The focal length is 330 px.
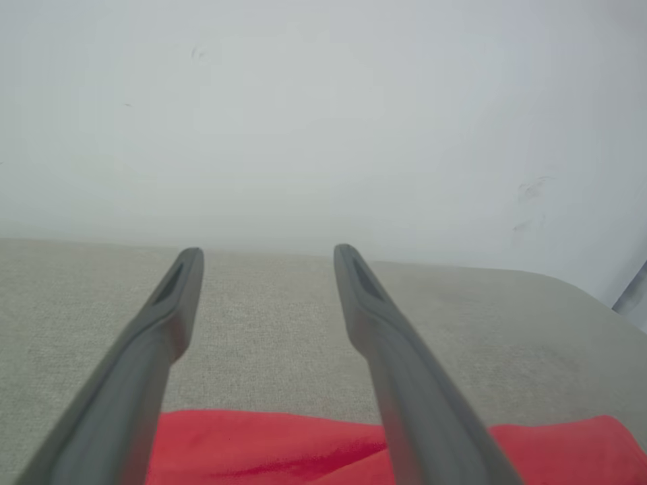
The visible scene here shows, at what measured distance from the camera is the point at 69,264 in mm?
362

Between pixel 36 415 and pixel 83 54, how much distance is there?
0.496 m

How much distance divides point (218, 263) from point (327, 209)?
0.295 meters

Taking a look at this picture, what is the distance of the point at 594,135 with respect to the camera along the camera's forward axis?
0.758 m

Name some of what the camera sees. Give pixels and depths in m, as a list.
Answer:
- red cloth (272, 448): 0.217 m

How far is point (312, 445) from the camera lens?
0.744ft

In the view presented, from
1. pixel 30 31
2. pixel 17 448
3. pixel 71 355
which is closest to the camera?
pixel 17 448

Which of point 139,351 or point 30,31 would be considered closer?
point 139,351

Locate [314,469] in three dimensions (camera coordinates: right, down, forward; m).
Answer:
(-0.006, 0.149, 0.219)

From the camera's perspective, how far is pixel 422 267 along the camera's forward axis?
21.97 inches

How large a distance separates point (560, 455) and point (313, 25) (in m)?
0.597

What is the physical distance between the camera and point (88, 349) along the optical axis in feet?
0.853

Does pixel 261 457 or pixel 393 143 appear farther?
pixel 393 143

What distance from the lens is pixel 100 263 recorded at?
376mm

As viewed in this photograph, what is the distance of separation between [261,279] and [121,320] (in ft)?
0.552

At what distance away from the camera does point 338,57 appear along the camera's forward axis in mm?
543

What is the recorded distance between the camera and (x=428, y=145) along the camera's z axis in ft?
2.176

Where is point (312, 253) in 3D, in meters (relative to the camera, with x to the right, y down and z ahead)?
(-0.025, 0.022, 0.710)
